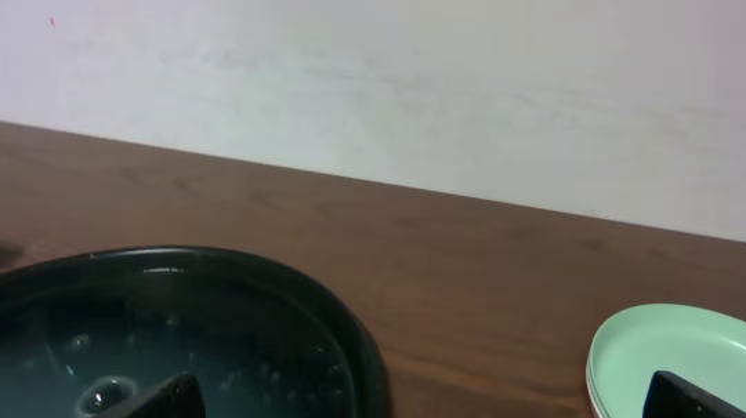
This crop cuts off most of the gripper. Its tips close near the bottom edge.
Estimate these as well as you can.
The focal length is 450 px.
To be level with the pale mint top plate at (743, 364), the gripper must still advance 20.2 centimetres.
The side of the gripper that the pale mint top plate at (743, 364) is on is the right.
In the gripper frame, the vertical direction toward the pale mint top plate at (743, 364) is down.
